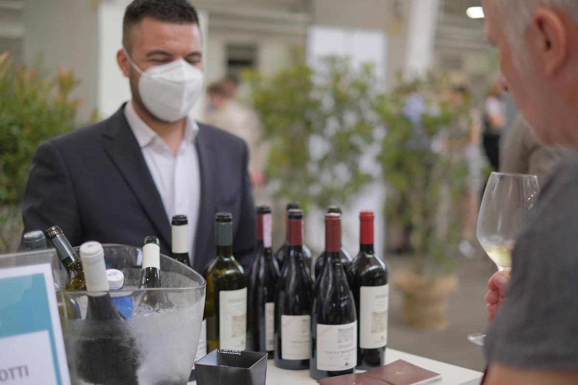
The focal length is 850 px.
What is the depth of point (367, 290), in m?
1.566
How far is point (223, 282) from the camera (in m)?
1.528
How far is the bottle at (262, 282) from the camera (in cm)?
168.2
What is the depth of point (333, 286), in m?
1.516
